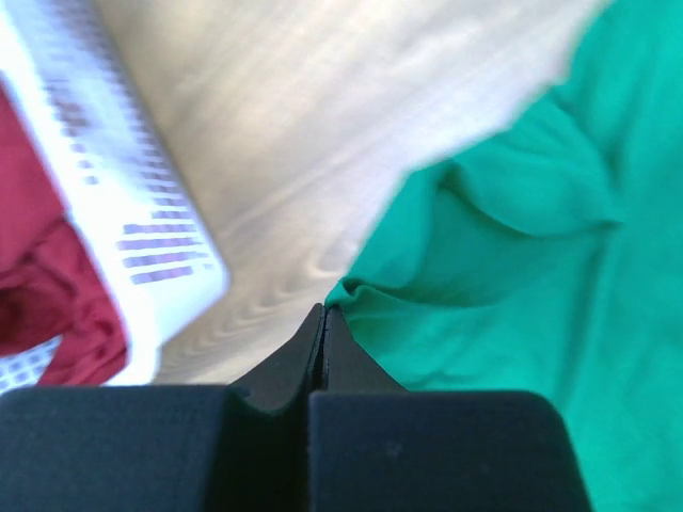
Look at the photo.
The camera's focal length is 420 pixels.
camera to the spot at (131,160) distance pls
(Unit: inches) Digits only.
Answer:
10.8
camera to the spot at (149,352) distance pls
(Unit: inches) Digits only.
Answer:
8.4
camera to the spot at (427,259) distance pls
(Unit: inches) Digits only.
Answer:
8.7
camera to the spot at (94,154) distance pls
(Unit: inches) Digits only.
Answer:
9.5
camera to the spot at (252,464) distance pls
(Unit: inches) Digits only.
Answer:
1.8
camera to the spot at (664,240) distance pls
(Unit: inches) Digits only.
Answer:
7.2
